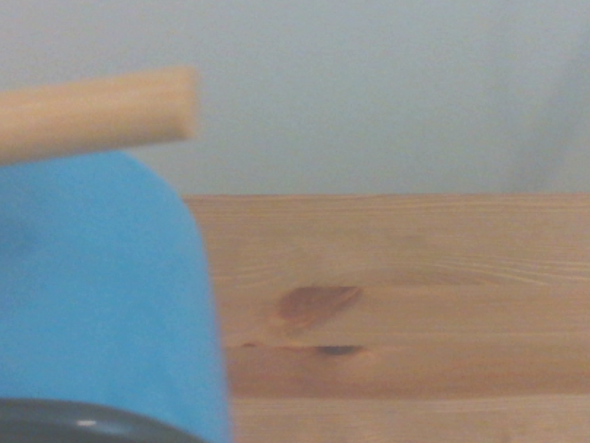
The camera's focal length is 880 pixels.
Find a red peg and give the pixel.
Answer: Not in view.
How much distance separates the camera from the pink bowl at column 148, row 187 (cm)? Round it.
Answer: No pink bowl in this image.
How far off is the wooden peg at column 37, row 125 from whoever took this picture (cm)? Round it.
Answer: 11
